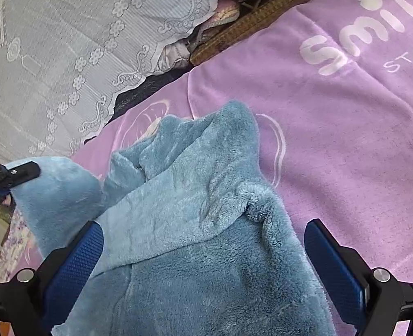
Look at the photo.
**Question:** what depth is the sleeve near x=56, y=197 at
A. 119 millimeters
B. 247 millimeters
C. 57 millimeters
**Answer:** B

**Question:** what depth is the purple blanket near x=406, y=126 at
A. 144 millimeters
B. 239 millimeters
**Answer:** A

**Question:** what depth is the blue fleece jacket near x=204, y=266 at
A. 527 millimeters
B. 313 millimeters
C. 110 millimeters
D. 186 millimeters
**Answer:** D

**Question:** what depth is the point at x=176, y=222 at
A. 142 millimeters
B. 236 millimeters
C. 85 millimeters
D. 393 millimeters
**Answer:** B

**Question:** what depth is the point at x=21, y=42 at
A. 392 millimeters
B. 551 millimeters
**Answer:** B

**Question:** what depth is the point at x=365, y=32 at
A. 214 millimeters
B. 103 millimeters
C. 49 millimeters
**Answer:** A

